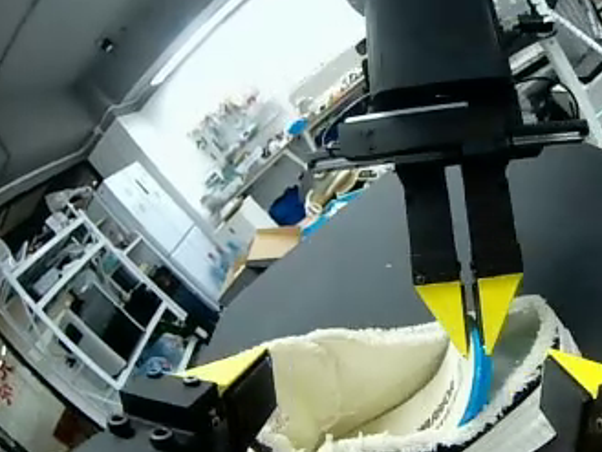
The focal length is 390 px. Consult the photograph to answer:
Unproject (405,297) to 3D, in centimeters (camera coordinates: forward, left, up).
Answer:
(35.4, -9.7, -6.8)

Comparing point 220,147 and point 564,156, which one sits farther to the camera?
point 220,147

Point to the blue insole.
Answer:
(471, 379)

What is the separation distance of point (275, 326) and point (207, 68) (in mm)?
4752

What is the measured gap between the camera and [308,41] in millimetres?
4373

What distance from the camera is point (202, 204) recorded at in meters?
4.865

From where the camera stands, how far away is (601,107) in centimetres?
121.8

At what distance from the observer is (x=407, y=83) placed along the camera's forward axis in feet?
0.506

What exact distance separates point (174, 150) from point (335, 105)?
236.3 cm

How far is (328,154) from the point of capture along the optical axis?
0.190 meters

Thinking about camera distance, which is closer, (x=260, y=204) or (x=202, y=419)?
(x=202, y=419)

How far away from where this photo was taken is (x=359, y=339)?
20.7 cm

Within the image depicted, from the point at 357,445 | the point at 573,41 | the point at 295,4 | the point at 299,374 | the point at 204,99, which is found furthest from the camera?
the point at 204,99

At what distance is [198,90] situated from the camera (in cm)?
475.9

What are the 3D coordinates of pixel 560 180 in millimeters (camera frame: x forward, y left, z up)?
(289, -231, 42)

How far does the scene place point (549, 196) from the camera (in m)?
0.287

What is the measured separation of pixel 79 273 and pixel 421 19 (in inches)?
152.06

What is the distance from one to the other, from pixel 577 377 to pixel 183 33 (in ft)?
16.161
